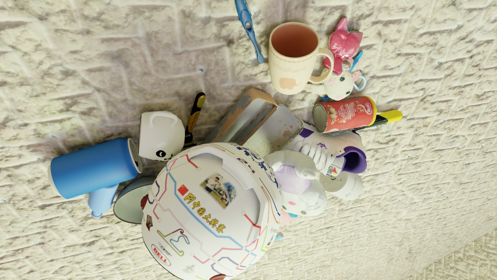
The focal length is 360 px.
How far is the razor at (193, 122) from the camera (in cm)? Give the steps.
Opposite edges: (199, 92), (188, 147)
Real span parallel to the image plane ≈ 10.8 cm
Apparent span = √((199 − 188)² + (147 − 92)²) = 56 px
Distance from the camera = focal length × real span / apparent span = 360 × 10.8 / 56 = 69.4 cm
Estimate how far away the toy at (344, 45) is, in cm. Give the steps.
Opposite edges: (360, 32), (333, 73)
Real span parallel to the image plane ≈ 8.9 cm
Apparent span = √((360 − 333)² + (73 − 32)²) = 49 px
Distance from the camera = focal length × real span / apparent span = 360 × 8.9 / 49 = 65.4 cm
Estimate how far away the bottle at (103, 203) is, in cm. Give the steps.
Opposite edges: (118, 183), (92, 217)
Real span parallel to the image plane ≈ 8.8 cm
Apparent span = √((118 − 92)² + (217 − 183)²) = 43 px
Distance from the camera = focal length × real span / apparent span = 360 × 8.8 / 43 = 73.7 cm
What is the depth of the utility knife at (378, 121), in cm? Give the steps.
Opposite edges: (327, 132), (402, 114)
Real span parallel to the image plane ≈ 18.1 cm
Apparent span = √((402 − 327)² + (132 − 114)²) = 77 px
Distance from the camera = focal length × real span / apparent span = 360 × 18.1 / 77 = 84.6 cm
